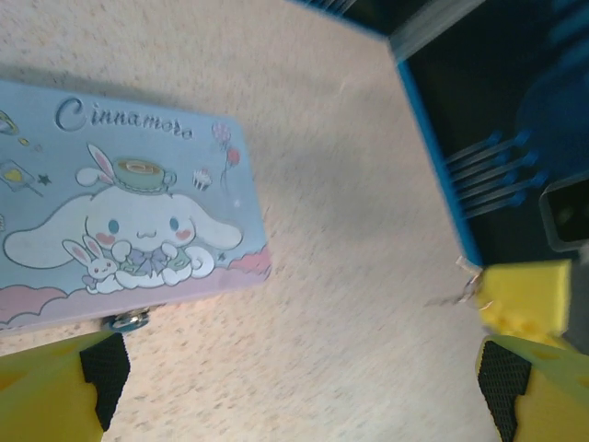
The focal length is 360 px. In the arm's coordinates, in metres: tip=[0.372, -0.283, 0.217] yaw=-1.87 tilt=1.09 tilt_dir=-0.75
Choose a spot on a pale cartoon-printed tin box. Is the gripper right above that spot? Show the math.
Pale cartoon-printed tin box: pixel (130, 207)
Spot straight below the gripper: (104, 374)
Gap right in the image ≈ -0.023 m (as if seen from straight overhead; perspective puts the point's pixel right of the landing spot)
Gap up in the image ≈ 0.086 m
Image right, in the arm's axes = (cos(yaw), sin(yaw)) = (cos(-1.87), sin(-1.87)) = (-0.295, -0.956)
Image up, in the arm's axes = (-sin(yaw), cos(yaw)) = (0.956, -0.295)
Move = gap right × image right + gap up × image up = -0.023 × (-0.295, -0.956) + 0.086 × (0.956, -0.295) = (0.089, -0.003) m
New position = tip + move = (0.372, -0.283) + (0.089, -0.003) = (0.461, -0.286) m
Length of the move = √(0.089² + (-0.003)²) = 0.089 m
Lined up (within 0.02 m)? 0.089 ≥ 0.02, so no
